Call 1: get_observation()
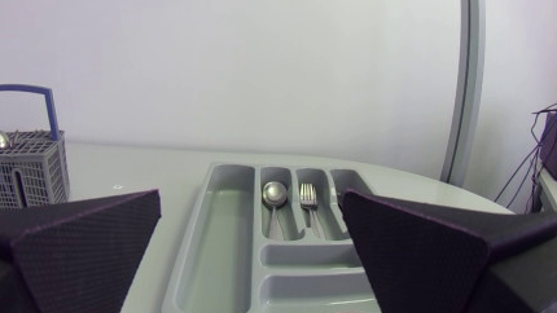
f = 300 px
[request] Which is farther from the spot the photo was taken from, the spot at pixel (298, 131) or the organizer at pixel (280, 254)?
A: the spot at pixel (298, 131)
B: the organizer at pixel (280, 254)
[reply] A
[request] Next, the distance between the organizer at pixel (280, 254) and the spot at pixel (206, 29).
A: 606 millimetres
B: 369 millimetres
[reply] A
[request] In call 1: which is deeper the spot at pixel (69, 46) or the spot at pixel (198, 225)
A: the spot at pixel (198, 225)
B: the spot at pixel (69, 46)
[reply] B
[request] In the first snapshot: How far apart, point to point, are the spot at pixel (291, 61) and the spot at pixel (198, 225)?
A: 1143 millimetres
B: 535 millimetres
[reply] B
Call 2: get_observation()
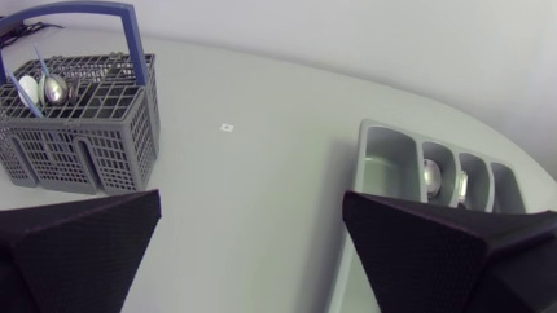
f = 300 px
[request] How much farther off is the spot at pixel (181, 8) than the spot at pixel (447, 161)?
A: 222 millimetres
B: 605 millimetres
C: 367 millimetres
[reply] A
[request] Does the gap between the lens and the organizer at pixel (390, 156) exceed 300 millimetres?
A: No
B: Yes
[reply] B
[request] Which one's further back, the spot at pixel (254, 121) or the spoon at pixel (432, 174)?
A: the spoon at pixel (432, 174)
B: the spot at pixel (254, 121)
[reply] B
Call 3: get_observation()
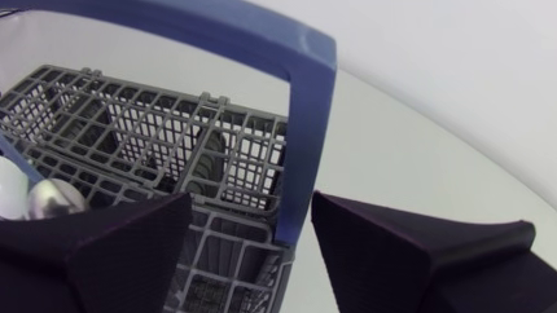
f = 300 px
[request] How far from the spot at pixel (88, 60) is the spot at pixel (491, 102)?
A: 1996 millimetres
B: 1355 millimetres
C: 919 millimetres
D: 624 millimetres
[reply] D
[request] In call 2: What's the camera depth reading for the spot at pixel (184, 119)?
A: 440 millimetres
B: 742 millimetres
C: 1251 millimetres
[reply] A
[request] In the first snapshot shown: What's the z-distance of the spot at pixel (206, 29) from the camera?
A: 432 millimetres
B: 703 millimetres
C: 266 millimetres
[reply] B
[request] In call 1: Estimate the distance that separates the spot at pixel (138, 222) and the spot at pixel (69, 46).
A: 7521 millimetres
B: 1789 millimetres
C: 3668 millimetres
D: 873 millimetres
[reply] D
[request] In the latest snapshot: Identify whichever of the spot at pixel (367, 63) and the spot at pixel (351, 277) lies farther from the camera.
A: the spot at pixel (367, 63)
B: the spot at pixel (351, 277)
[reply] A
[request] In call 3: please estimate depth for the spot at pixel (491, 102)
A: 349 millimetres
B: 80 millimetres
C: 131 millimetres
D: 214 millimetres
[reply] A
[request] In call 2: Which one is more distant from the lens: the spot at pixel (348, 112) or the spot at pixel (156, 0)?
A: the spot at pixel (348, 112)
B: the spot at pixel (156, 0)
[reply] B
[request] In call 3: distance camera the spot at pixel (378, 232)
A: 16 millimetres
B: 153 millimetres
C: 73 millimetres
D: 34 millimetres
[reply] C
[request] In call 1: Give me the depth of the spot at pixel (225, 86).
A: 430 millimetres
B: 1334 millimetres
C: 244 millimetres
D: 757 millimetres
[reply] D
